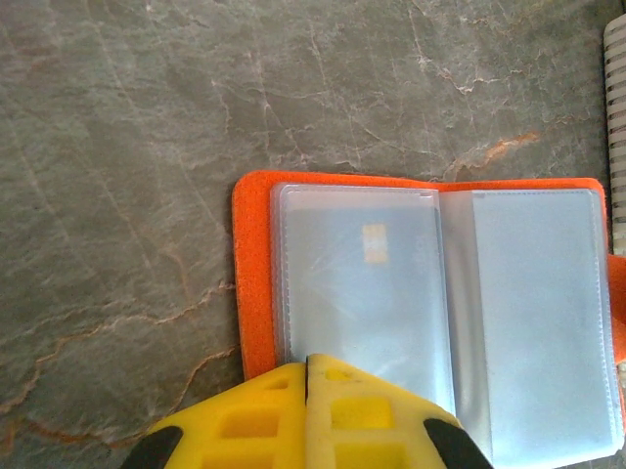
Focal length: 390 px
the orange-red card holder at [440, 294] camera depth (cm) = 12
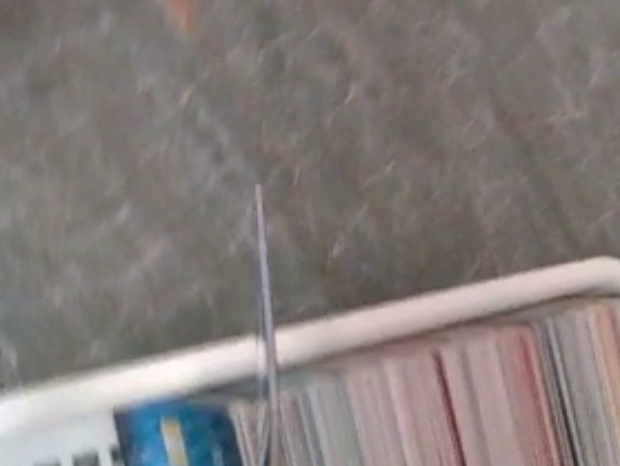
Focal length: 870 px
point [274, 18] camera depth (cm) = 25
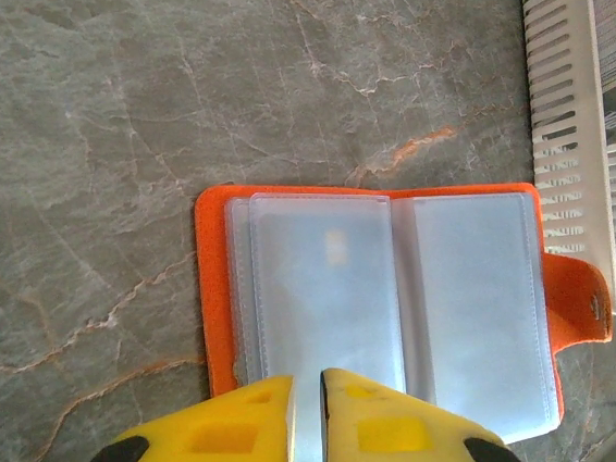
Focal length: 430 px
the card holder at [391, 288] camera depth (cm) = 15
